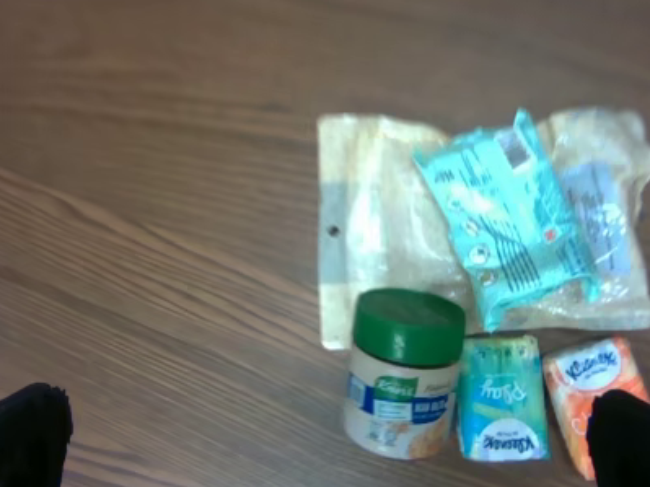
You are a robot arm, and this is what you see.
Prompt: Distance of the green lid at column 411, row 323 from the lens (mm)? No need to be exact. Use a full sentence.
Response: Seen from the camera, the green lid at column 411, row 323 lies at a depth of 287 millimetres.

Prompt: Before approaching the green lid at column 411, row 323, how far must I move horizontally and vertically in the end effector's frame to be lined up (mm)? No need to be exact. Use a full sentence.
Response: To line the gripper up with the green lid at column 411, row 323 in its own frame, it should move 38 millimetres to the right and 99 millimetres down.

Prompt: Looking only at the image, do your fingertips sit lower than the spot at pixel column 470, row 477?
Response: No.

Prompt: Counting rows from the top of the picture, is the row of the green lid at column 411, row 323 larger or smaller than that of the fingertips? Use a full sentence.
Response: The row number is smaller for the green lid at column 411, row 323.

